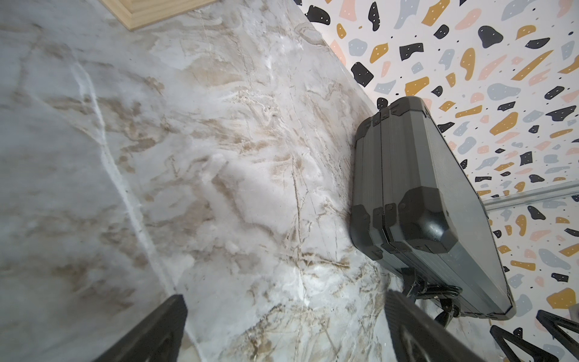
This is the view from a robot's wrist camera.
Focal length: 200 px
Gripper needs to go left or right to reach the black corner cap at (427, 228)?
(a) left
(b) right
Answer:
b
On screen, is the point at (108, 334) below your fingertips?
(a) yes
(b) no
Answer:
a
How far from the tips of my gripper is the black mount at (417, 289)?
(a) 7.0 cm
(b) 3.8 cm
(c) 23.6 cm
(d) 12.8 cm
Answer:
c
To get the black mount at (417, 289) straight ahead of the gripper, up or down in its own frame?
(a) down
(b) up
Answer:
a
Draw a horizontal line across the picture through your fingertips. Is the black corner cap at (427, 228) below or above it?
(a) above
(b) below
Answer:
a
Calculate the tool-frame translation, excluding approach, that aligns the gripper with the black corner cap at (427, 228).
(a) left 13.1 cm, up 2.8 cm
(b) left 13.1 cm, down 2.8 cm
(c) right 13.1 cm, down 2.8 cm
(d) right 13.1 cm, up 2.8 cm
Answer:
c
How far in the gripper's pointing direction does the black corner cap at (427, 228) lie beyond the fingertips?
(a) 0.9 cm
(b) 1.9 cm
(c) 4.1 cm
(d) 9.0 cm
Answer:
d
